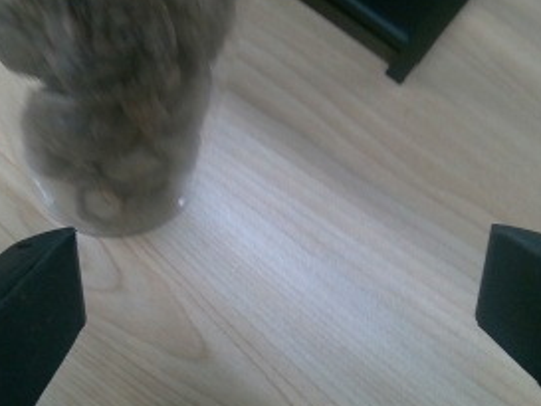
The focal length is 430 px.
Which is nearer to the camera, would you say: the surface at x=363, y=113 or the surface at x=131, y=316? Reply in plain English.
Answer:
That would be the surface at x=131, y=316.
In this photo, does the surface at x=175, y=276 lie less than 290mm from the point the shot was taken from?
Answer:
yes
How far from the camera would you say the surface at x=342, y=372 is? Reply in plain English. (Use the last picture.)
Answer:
It's 135mm away.
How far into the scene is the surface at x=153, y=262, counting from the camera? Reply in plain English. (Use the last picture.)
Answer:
I'd estimate 132mm.
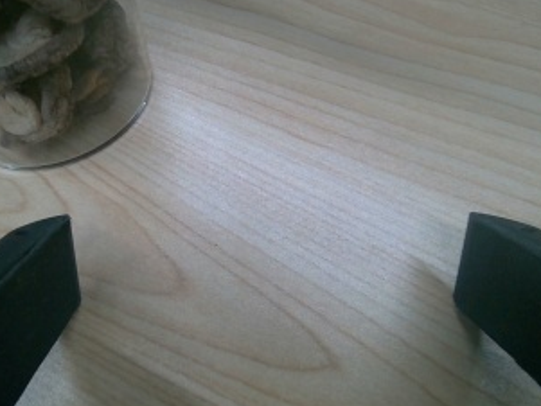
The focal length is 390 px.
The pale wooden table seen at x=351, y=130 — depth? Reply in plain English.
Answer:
111mm or so.
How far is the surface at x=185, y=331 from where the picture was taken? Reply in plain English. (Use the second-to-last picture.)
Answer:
Close to 126mm.
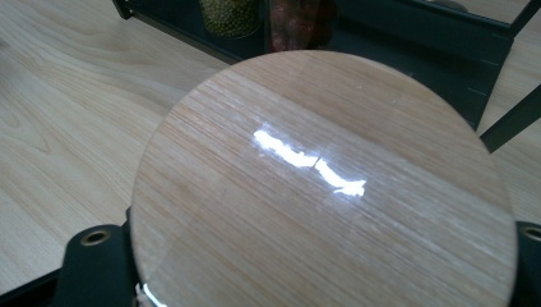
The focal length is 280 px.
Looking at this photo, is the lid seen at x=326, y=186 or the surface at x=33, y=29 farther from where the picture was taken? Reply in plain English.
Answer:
The surface at x=33, y=29, by depth.
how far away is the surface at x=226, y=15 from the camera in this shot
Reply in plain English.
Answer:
About 279mm from the camera.
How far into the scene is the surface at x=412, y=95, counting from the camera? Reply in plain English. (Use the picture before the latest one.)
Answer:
Its depth is about 118mm.
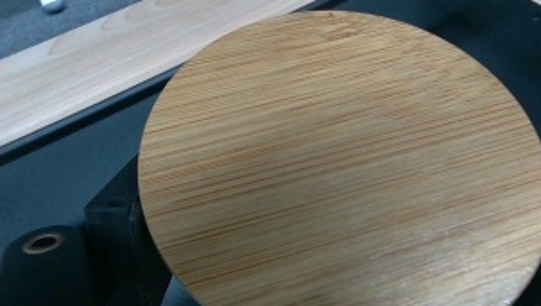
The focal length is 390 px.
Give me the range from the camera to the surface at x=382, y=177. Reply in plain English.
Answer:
Around 73mm.
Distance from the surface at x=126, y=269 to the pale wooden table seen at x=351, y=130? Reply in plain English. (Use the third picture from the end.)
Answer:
Best guess: 70mm.
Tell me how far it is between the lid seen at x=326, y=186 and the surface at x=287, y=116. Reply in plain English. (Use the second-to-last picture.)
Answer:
The distance is about 22mm.
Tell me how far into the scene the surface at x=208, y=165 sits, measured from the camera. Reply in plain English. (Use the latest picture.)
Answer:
Somewhere near 75mm.
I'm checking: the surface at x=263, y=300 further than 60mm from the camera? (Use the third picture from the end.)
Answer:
yes
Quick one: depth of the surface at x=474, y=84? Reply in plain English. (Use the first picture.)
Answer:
The depth is 226mm.
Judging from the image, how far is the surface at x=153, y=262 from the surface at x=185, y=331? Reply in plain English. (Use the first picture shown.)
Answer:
Approximately 24mm.
